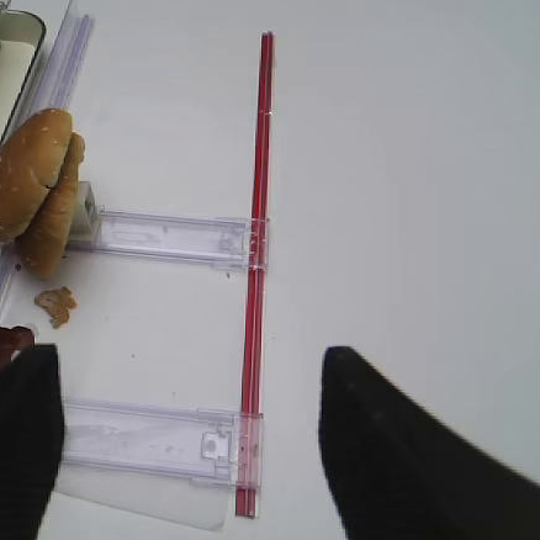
which way to nudge the arm for the crumb located at (56, 300), left or right Left
